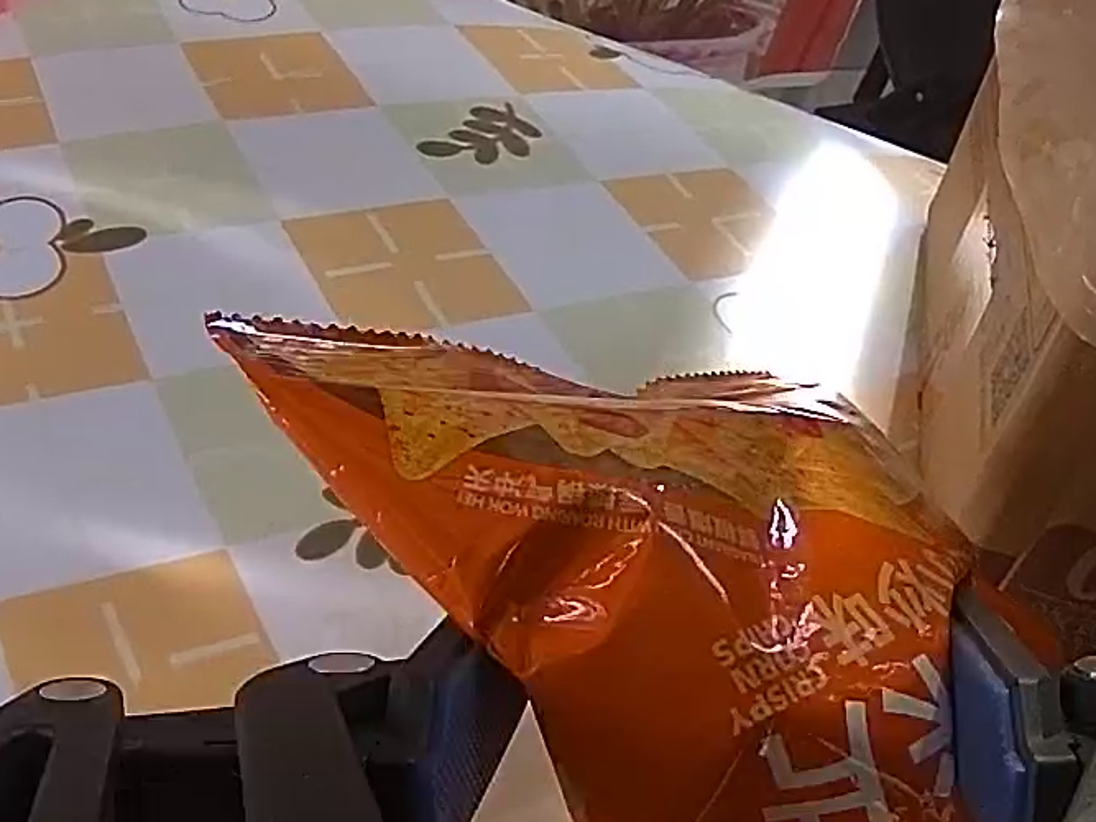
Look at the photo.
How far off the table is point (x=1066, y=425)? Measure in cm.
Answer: 7.5 centimetres
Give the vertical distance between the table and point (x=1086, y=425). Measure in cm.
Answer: 7.7 centimetres
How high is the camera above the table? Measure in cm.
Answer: 21.3 centimetres
